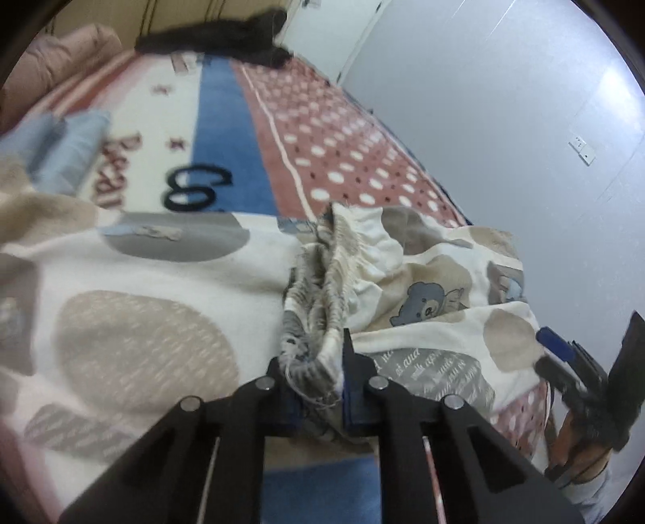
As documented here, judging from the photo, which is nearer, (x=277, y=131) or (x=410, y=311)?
(x=410, y=311)

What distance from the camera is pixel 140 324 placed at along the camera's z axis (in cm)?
11.0

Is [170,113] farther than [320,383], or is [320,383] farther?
[170,113]

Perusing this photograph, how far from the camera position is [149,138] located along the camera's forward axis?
0.667 feet

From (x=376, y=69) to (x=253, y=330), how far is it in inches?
100.14

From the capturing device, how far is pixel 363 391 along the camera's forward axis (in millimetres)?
76

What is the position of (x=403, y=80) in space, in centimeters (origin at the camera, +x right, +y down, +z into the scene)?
(68.9, -159.3, 151.0)

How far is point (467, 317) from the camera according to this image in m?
0.151

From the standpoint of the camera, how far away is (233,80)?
0.373 m

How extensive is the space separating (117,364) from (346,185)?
0.869ft

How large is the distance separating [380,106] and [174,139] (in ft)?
7.190

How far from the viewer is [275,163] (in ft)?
0.808

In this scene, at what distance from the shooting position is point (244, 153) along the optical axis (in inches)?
9.41

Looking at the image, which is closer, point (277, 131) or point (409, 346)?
point (409, 346)

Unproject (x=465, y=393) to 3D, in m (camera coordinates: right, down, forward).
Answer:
(0.087, 0.073, 0.117)

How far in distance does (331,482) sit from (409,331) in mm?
105

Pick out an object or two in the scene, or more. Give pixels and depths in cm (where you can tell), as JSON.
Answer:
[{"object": "gathered waistband", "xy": [318, 290]}, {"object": "dark garment", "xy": [226, 40]}, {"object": "bed", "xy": [343, 136], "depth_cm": 34.5}, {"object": "pants", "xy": [161, 290], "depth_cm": 12.6}]

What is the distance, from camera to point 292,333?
112mm
